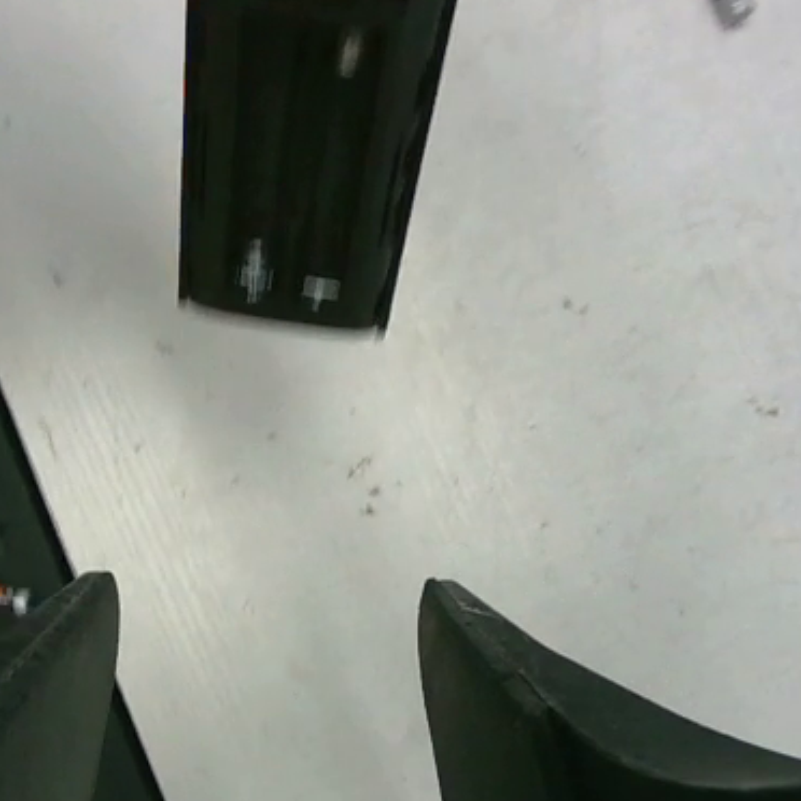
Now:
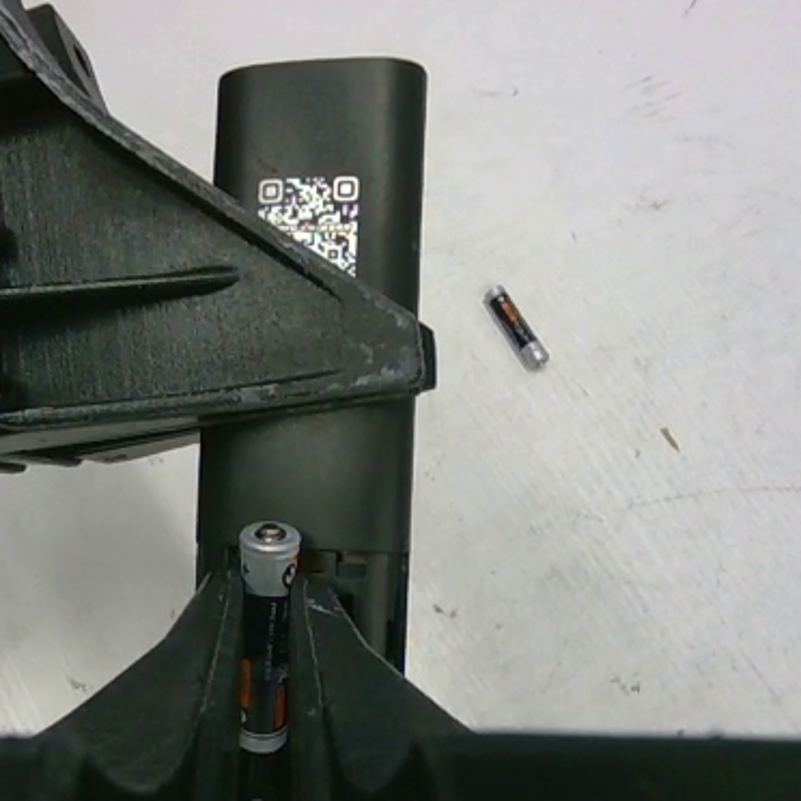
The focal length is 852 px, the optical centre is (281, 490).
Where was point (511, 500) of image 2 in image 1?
[671, 188]
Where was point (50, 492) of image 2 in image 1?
[141, 131]
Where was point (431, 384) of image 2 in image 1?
moved
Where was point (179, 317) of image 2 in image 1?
out of view
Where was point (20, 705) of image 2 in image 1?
[102, 364]
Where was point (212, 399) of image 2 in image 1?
moved
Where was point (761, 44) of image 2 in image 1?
out of view
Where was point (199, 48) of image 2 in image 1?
out of view
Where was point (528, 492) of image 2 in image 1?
[693, 179]
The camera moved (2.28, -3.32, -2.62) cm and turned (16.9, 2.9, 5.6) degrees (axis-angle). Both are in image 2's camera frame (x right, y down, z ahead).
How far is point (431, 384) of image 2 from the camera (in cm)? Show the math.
Same point in image 1: it moved, so can't triangulate
Estimated depth ≈ 15.3 cm
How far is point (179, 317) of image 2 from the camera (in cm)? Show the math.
Same point in image 1: out of view, so can't triangulate
Estimated depth ≈ 14.8 cm
